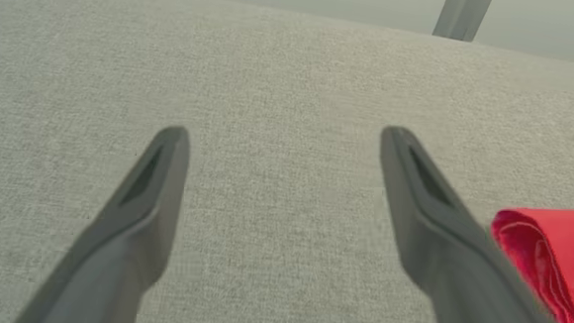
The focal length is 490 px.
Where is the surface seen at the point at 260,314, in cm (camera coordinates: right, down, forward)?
(-1.1, 6.7, 21.9)

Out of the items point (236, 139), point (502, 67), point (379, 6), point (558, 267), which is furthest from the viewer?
point (379, 6)

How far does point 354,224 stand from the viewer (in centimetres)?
26.2

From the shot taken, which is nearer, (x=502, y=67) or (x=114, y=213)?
(x=114, y=213)

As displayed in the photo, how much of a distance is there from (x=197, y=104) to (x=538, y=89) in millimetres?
299

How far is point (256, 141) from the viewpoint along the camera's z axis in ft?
0.97

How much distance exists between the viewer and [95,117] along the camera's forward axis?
28.8cm

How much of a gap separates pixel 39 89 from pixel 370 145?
0.22m

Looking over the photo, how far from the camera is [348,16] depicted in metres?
0.77

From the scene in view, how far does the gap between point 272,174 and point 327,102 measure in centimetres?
8.8

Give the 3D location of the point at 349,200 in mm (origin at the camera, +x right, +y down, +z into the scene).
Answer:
(35, 21, 274)

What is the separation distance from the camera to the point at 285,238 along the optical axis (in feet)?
0.81

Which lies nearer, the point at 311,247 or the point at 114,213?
the point at 114,213

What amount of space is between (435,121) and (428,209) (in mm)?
279

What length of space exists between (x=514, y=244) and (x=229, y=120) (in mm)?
176

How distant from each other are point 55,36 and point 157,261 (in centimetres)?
32.7

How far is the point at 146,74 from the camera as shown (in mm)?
328

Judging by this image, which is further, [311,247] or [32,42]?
[32,42]

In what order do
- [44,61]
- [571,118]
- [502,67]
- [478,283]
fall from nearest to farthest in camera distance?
1. [478,283]
2. [44,61]
3. [571,118]
4. [502,67]

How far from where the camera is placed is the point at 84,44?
347 millimetres

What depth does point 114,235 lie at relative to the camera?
76 millimetres

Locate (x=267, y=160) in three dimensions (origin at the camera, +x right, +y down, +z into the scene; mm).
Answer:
(-11, -2, 285)

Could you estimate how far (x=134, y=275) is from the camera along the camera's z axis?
0.251ft
